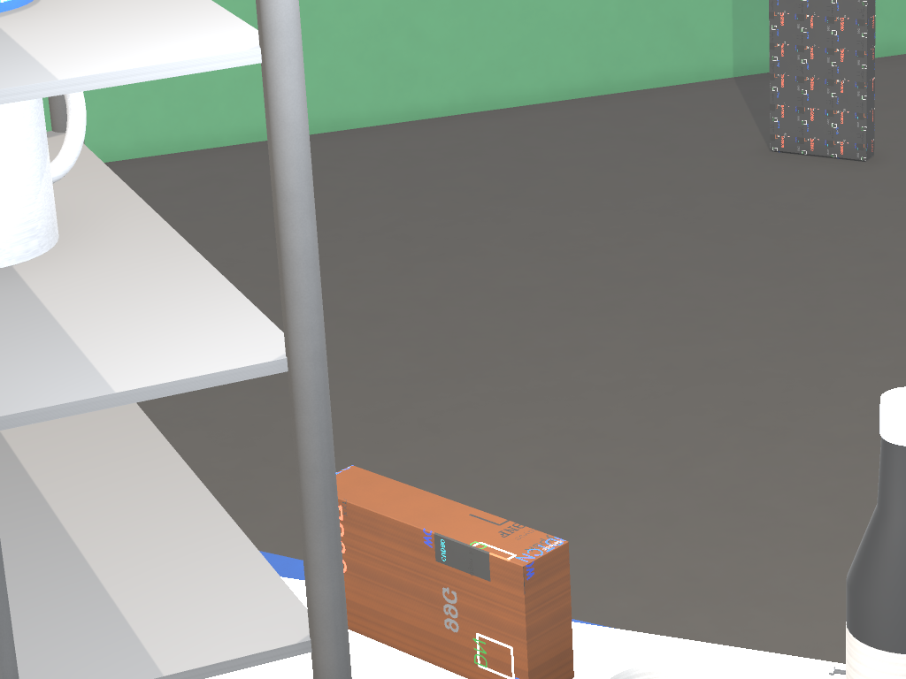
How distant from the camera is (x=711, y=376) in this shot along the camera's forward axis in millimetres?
3452

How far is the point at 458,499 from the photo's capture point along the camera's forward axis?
312.3cm

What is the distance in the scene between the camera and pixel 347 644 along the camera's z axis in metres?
1.127

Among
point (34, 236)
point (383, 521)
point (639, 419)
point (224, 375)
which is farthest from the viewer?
point (639, 419)

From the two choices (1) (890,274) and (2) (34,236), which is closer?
(2) (34,236)

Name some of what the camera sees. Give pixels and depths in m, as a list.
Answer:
- mug [33, 176]: 1.207 m

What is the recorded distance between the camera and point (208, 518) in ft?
4.106

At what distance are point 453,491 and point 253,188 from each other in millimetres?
1348

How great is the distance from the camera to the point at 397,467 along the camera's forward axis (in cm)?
322.3

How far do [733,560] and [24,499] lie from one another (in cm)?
173.6

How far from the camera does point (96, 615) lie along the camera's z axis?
1159 mm

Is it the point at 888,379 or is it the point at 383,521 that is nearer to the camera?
the point at 383,521

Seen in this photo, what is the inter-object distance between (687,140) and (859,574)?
11.080 ft

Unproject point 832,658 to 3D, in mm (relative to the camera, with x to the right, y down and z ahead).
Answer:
(412, 347, 2693)

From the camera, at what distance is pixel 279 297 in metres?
3.841

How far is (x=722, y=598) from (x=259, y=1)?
1911 millimetres

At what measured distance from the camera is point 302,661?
140.6 centimetres

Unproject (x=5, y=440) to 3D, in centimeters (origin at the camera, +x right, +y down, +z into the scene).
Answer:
(-24.5, 5.6, 135.8)
